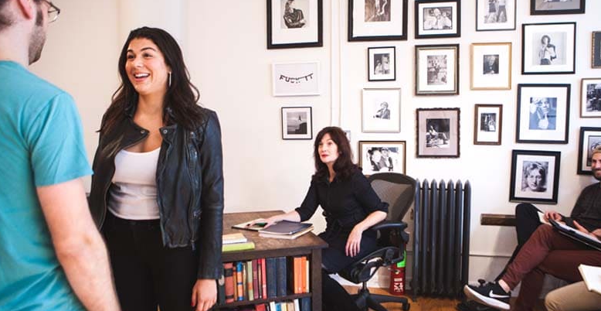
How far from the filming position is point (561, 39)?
3062 mm

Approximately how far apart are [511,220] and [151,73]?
282 cm

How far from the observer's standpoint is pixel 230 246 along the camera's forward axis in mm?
1876

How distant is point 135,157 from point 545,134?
2917mm

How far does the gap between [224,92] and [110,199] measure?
2157mm

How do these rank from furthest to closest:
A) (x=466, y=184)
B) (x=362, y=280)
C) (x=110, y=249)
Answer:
(x=466, y=184)
(x=362, y=280)
(x=110, y=249)

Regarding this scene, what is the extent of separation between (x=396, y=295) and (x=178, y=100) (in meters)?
2.45

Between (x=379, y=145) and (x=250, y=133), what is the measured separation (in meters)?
1.03

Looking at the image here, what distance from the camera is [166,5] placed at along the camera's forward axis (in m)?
3.18

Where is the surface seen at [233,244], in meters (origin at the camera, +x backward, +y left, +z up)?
(-1.90, 0.30, -0.40)

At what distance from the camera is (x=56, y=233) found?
72 centimetres

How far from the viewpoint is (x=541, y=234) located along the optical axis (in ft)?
8.97

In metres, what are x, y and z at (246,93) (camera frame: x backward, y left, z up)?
(-3.42, 0.44, 0.49)

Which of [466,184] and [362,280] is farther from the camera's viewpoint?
[466,184]

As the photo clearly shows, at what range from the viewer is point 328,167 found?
264cm

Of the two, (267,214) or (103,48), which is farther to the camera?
(103,48)

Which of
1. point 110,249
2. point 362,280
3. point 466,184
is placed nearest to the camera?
point 110,249

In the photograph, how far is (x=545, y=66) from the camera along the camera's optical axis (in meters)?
3.09

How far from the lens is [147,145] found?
4.57ft

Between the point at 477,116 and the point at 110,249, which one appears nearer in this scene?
the point at 110,249

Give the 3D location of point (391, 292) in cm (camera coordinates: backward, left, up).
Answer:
(-323, -69, -104)

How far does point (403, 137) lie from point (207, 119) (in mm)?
2180

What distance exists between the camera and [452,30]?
3175 mm
